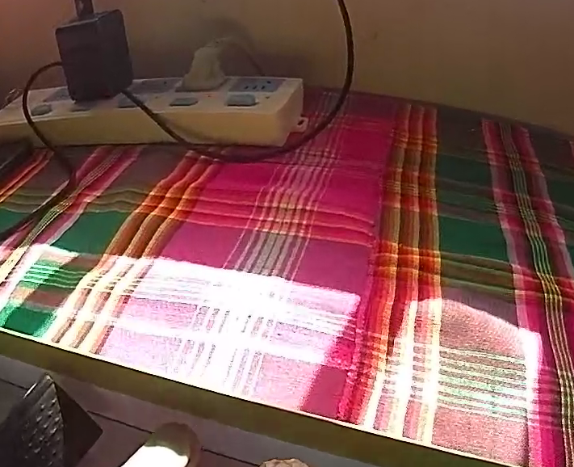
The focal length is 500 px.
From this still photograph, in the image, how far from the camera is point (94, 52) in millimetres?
336

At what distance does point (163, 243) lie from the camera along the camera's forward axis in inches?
9.43

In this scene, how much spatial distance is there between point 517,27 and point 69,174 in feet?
1.14

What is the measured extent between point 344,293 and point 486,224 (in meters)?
0.10

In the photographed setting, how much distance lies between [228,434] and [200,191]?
0.17 metres

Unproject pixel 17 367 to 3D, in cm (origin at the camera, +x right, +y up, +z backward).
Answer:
(-9.8, -4.3, -15.7)

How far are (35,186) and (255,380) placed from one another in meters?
0.23

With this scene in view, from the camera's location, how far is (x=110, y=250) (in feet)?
0.78

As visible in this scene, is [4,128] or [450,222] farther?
[4,128]

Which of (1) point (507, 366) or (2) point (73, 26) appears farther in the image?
(2) point (73, 26)

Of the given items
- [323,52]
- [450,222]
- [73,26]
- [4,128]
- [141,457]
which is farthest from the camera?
[323,52]

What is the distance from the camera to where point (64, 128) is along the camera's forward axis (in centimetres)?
34.5

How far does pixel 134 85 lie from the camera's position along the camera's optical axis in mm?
377

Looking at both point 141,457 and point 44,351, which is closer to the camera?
point 141,457

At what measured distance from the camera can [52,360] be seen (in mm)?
145

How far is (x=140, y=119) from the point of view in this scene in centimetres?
33.2

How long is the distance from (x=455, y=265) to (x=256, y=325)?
0.10 m

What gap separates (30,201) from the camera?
290mm

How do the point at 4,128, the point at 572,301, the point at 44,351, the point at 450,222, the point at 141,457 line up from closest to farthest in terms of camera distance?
the point at 141,457 < the point at 44,351 < the point at 572,301 < the point at 450,222 < the point at 4,128

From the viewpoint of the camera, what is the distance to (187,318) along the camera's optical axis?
19.7 centimetres

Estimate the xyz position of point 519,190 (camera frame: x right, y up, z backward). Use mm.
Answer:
(145, 34, -292)

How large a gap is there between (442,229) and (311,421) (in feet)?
0.53

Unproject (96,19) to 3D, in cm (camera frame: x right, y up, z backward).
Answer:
(-13.3, 16.4, -32.2)
